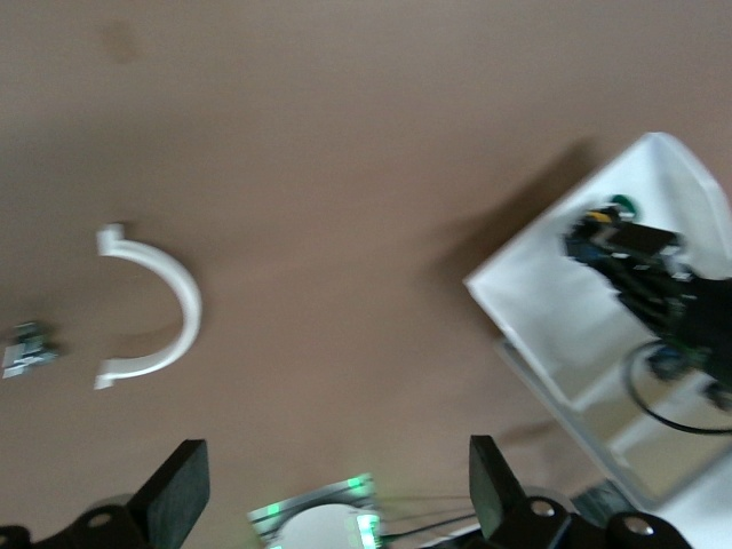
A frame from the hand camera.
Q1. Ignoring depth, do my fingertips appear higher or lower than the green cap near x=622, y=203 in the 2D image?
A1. Lower.

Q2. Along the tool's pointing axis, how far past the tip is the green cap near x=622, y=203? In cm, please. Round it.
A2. 33 cm.

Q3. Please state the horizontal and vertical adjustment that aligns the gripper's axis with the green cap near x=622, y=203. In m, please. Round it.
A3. Right 0.28 m / up 0.12 m.

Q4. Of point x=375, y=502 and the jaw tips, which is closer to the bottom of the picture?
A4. Point x=375, y=502.

